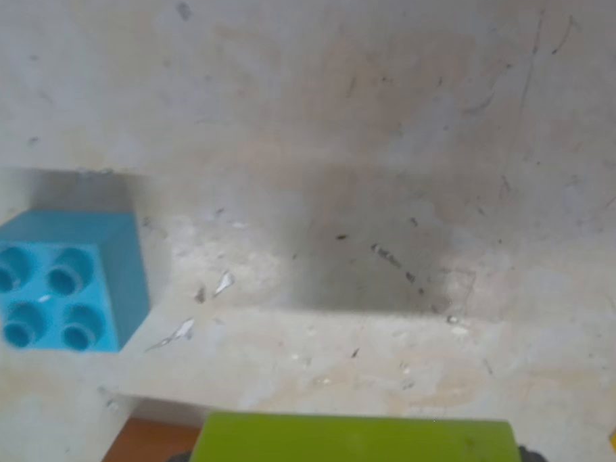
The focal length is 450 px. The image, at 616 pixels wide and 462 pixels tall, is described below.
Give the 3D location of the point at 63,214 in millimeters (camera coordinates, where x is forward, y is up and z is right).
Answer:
(141, 5, -69)

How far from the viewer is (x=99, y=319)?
0.135 m

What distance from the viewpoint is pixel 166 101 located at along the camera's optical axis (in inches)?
4.92

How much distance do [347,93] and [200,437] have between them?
7.9cm

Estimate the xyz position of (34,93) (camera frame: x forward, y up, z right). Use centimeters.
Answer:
(13.0, 3.5, -7.3)

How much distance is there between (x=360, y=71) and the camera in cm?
11.2

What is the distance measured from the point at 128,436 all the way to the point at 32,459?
2.11 inches

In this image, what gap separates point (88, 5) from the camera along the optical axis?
118mm

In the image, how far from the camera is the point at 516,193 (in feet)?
0.386

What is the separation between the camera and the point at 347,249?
13.4cm

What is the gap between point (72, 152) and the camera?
0.447 feet

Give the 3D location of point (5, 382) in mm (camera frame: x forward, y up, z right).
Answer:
(179, -49, -106)

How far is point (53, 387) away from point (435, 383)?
0.441ft

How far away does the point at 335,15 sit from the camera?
10.8 cm

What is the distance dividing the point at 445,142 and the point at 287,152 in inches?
1.68

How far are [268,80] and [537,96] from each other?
0.069m

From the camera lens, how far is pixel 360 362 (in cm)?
15.0

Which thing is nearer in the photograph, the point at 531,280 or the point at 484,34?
the point at 484,34

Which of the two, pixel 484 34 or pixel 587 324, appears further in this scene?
pixel 587 324

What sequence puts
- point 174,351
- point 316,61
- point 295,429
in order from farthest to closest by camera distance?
point 174,351
point 316,61
point 295,429

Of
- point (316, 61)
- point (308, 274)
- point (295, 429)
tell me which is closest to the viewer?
point (295, 429)

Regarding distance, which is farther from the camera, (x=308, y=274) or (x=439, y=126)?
(x=308, y=274)

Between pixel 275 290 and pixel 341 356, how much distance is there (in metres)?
0.030
